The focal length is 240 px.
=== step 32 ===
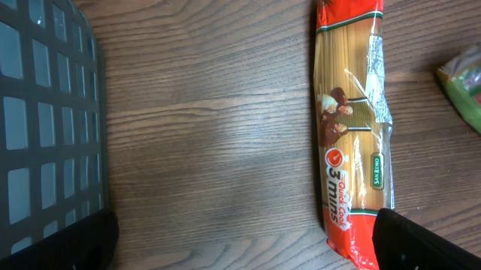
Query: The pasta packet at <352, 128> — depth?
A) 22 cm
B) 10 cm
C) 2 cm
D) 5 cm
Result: A
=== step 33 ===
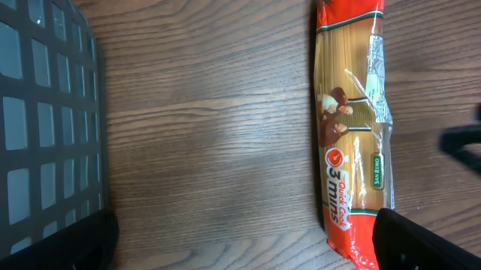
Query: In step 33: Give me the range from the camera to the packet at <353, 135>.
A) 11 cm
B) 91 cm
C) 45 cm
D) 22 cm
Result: D
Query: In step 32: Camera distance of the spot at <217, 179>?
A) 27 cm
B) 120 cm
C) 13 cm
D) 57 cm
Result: A
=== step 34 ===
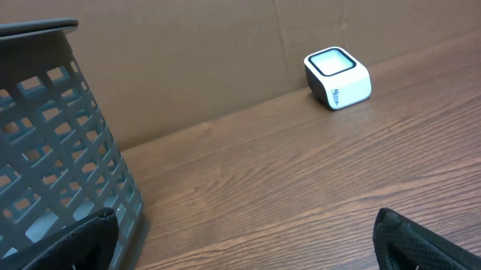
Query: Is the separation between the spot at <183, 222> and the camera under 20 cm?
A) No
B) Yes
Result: A
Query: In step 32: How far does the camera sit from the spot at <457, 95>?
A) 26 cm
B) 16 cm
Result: A
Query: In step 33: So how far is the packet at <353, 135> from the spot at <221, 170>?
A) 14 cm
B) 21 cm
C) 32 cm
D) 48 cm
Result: A
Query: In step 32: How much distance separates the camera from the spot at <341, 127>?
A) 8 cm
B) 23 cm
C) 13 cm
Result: B
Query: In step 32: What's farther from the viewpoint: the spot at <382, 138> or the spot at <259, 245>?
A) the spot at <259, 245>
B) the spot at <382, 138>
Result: A
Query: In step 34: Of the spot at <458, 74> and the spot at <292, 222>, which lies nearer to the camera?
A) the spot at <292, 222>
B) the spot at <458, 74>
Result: A
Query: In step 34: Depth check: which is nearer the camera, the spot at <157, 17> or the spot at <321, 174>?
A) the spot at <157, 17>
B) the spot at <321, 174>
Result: B
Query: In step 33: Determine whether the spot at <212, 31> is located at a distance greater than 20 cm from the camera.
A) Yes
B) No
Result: A
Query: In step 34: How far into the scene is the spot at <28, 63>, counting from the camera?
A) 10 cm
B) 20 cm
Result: B
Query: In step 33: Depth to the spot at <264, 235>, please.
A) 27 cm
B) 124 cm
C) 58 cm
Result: A
